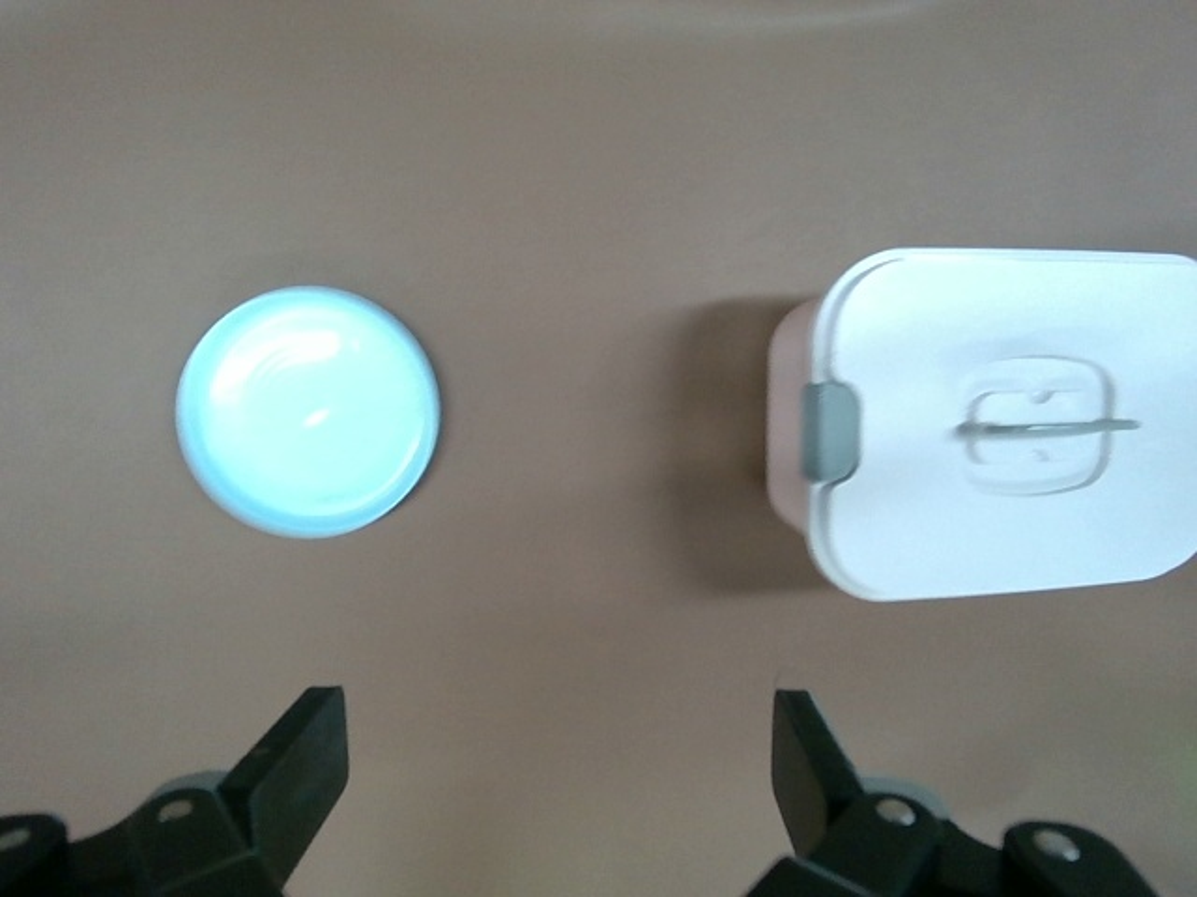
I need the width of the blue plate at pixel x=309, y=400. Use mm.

approximately 194 millimeters

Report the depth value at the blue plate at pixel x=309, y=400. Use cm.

approximately 55.1 centimeters

